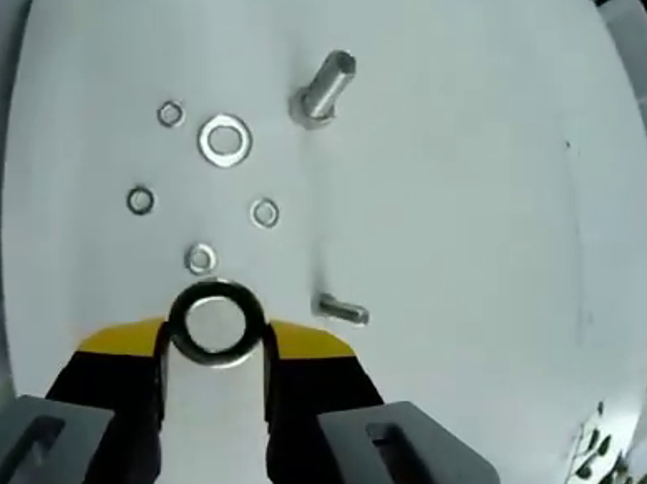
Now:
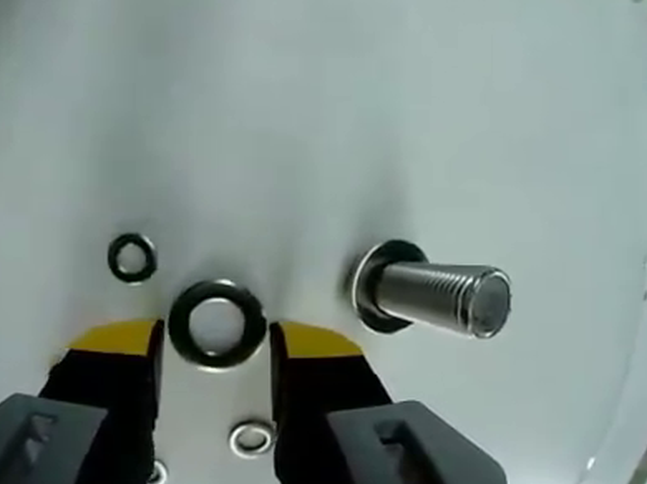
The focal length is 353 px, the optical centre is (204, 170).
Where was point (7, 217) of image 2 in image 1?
[89, 113]
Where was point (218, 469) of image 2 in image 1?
[248, 243]
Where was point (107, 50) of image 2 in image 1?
[134, 21]
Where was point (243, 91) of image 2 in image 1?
[212, 30]
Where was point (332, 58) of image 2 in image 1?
[256, 9]
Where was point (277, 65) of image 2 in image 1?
[227, 16]
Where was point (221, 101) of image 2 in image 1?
[202, 36]
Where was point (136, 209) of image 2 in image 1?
[168, 91]
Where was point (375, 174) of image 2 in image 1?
[290, 58]
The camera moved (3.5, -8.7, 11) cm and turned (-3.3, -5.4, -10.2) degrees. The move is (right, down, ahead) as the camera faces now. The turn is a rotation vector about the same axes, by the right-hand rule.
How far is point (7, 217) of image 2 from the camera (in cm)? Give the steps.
Same point in image 1: (89, 113)
Lens distortion: too large to triangulate
Depth by eye ~ 13.3 cm
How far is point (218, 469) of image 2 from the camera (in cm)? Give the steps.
Same point in image 1: (248, 243)
Lens distortion: too large to triangulate
Depth by eye ~ 10.9 cm
